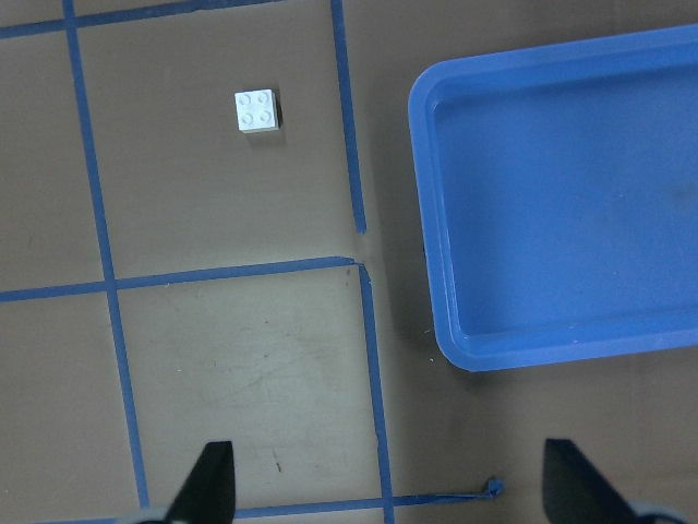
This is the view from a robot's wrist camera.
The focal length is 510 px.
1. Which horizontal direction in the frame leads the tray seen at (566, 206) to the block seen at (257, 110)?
left
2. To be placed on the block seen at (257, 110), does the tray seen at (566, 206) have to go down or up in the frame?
up
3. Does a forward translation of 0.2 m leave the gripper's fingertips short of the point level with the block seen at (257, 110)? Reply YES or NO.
YES
